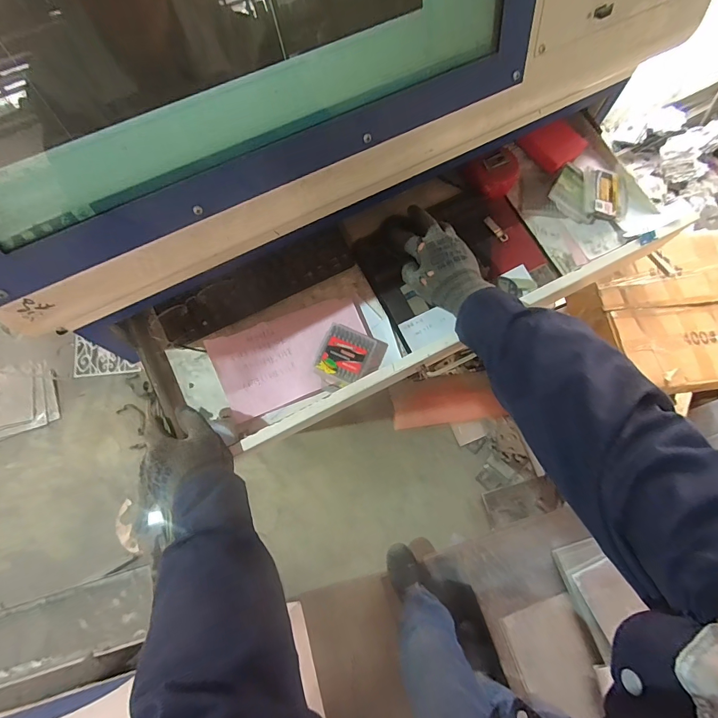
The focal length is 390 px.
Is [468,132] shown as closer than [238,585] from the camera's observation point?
No

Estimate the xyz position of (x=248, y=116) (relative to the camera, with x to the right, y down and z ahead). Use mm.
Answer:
(-91, -198, 318)

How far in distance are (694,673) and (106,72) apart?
0.986 m

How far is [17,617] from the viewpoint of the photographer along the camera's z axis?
109.0 centimetres

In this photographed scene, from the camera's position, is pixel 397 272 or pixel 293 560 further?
pixel 293 560

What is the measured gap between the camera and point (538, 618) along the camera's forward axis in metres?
1.159

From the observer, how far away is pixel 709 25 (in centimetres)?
167.8

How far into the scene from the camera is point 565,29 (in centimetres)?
39.6

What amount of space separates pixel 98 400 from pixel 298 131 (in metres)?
1.680

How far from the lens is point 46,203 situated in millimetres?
308

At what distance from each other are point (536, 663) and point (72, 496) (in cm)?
171.4

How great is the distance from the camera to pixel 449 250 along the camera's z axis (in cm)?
48.6

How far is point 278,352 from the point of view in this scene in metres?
0.539

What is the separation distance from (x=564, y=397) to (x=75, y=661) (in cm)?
132.5

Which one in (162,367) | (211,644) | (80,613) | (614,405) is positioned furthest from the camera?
(80,613)

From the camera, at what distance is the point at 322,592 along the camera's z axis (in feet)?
4.509

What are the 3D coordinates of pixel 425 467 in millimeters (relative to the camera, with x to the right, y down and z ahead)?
(260, 425, 1520)

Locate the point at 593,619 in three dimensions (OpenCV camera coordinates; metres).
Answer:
(0.684, 0.761, 1.131)

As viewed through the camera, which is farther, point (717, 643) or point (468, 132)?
point (468, 132)

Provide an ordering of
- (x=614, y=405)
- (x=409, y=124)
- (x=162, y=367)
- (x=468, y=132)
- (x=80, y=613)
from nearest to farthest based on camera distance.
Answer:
(x=614, y=405) < (x=409, y=124) < (x=468, y=132) < (x=162, y=367) < (x=80, y=613)

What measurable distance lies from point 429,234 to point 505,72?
18.1cm

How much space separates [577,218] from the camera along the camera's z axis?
59.8 centimetres

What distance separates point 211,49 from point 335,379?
651 mm
